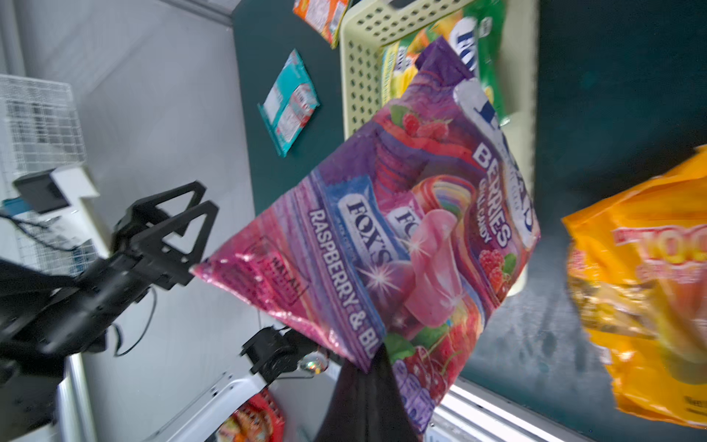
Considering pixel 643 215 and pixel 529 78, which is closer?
pixel 643 215

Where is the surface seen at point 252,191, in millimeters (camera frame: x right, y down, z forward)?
(-319, -68, 728)

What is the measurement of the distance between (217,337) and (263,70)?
27.56 inches

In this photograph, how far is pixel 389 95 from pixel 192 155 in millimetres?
582

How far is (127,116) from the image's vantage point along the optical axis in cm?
55.9

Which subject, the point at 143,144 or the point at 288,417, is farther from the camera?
the point at 288,417

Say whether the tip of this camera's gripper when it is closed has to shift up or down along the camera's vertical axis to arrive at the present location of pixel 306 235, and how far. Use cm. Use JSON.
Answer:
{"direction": "up", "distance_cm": 4.5}

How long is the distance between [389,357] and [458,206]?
6.5 centimetres

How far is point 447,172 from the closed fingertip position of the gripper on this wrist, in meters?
0.082

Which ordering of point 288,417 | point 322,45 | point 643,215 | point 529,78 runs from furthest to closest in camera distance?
point 288,417 → point 322,45 → point 529,78 → point 643,215

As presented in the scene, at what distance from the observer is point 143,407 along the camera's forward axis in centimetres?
61.1

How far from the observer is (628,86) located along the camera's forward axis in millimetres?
214

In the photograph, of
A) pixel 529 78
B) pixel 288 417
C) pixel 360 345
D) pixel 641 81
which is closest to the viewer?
pixel 360 345

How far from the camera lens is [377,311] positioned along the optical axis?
82 mm

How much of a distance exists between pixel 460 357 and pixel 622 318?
19.5 cm

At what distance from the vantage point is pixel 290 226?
81 millimetres

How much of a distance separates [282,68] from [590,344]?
0.677 m

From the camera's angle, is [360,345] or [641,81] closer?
[360,345]

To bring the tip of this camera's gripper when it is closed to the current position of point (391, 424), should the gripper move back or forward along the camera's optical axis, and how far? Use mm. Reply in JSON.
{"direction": "back", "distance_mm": 38}

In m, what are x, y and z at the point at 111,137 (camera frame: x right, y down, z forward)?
(-0.550, -0.162, 0.543)

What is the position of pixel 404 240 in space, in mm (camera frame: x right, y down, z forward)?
(17, 8, 94)

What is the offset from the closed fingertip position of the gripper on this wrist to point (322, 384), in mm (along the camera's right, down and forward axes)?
(-91, 317, 484)

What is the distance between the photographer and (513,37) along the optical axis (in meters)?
0.263

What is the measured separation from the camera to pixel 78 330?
27.1cm

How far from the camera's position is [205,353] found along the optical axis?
2.308 feet

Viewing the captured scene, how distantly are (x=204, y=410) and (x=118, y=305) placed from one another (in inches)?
9.87

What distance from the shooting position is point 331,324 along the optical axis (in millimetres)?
76
